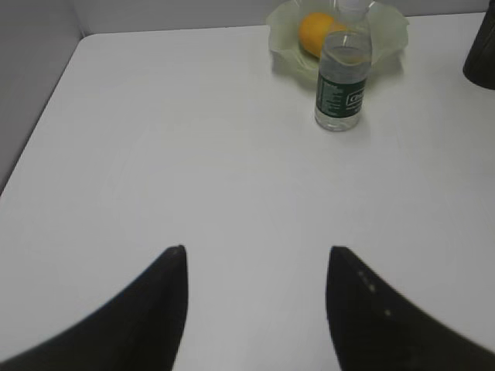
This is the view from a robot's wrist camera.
What is the two-direction offset between the gripper axis and the bottle at (x=346, y=52)? Report lengths in millimeters.
right by 104 millimeters and up by 45 millimeters

How much reach is still needed along the approach axis to get level with the bottle at (x=346, y=52)? Report lengths in millimeters.
342 millimeters

